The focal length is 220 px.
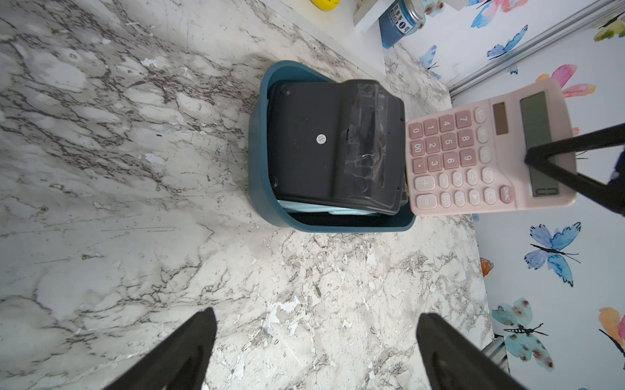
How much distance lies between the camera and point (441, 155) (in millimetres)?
254

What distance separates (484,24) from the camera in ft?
1.79

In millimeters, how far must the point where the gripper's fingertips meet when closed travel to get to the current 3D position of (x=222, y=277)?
142

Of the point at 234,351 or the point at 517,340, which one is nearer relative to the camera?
the point at 234,351

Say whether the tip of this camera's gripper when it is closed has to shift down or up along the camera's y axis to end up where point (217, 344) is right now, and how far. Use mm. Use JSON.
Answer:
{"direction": "down", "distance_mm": 70}

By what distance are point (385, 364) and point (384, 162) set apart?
280 mm

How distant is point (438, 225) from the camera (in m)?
0.50

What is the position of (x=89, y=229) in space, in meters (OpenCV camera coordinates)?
(-0.163, 0.021, 0.158)

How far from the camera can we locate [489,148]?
229 mm

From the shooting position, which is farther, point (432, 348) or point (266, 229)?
point (266, 229)

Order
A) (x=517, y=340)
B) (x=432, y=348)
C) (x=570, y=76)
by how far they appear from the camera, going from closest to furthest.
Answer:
1. (x=432, y=348)
2. (x=570, y=76)
3. (x=517, y=340)

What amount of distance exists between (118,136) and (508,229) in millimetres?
848

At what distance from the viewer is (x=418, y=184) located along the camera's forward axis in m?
0.26

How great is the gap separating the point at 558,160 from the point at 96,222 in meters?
0.38

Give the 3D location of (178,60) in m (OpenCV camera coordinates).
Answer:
(-0.136, -0.128, 0.216)

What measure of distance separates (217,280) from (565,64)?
34.90 inches

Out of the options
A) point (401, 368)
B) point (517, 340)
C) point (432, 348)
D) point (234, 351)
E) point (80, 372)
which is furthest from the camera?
point (517, 340)

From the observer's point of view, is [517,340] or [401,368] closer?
[401,368]

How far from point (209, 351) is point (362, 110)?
19.3 centimetres

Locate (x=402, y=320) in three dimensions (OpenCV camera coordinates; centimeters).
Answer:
(14.2, 18.5, 35.7)

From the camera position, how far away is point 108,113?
0.18 metres

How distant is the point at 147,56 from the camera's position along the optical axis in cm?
20.1

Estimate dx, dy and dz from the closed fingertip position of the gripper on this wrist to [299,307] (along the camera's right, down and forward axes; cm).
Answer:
(-1.8, 6.5, 15.4)

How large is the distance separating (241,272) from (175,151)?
0.12 meters

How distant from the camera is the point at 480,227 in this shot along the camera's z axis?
673 millimetres

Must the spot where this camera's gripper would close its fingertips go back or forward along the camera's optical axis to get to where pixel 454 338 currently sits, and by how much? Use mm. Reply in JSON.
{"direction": "back", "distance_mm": 22}

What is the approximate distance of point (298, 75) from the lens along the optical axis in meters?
0.23
